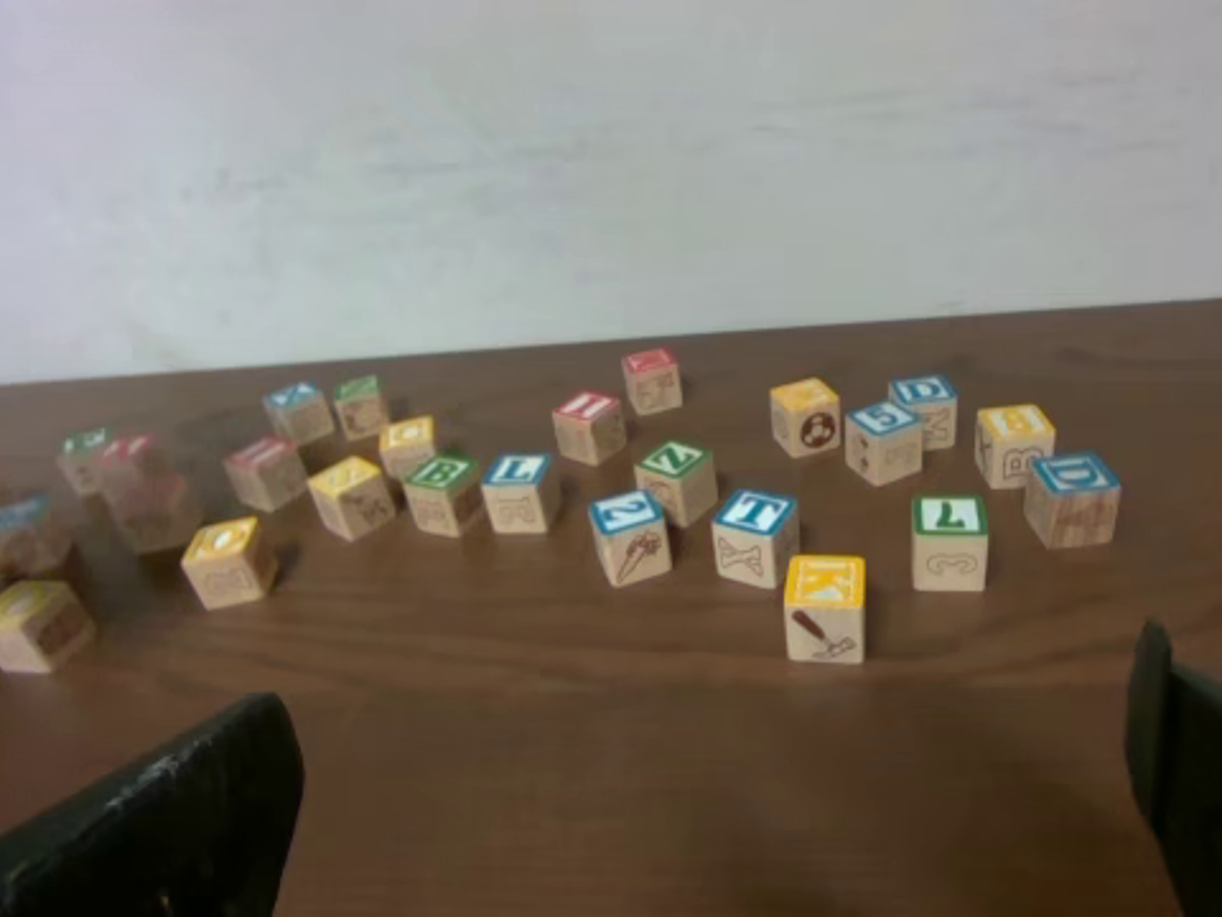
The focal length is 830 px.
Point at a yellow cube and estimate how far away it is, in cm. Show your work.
Pixel: (230, 564)
Endpoints: (219, 522), (237, 602)
Size in the image = √((237 − 219)² + (602 − 522)²) = 82 px
Real size ≈ 4.0 cm
Distance = focal length × real size ÷ size in the image = 830 × 4.0 ÷ 82 = 40.5 cm
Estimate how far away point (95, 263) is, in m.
0.644
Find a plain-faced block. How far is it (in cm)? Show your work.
Pixel: (1073, 492)
Endpoints: (1071, 454), (1071, 546)
Size in the image = 546 − 454 = 92 px
Real size ≈ 4.1 cm
Distance = focal length × real size ÷ size in the image = 830 × 4.1 ÷ 92 = 37.0 cm
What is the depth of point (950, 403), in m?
0.433
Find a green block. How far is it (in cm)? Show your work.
Pixel: (948, 513)
Endpoints: (915, 514), (983, 514)
Size in the image = 983 − 915 = 68 px
Real size ≈ 2.8 cm
Distance = focal length × real size ÷ size in the image = 830 × 2.8 ÷ 68 = 34.2 cm
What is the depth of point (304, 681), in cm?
35.2
